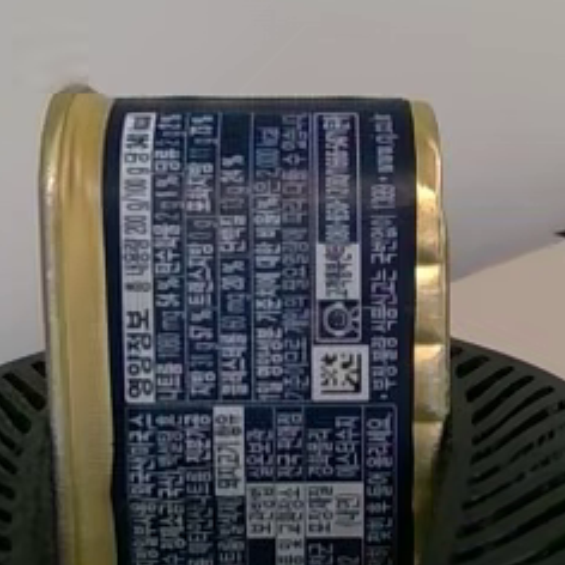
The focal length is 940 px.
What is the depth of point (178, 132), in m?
0.10
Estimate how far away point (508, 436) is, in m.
0.11
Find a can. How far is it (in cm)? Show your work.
Location: (247, 247)
Edges: (53, 434), (443, 420)
Apparent size = √((443 - 53)² + (434 - 420)²) = 390 px
True size ≈ 4.4 cm
Depth = focal length · true size / apparent size = 940 · 4.4 / 390 = 10.6 cm
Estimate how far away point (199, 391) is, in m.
0.10
